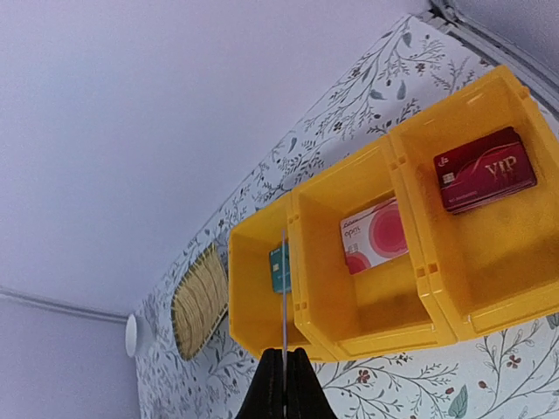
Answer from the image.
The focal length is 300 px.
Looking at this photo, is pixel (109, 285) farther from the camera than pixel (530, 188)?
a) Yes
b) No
a

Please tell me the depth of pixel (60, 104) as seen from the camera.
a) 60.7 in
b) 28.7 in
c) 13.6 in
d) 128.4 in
c

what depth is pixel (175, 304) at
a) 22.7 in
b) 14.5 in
a

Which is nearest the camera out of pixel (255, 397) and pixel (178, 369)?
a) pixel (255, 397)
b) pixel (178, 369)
a

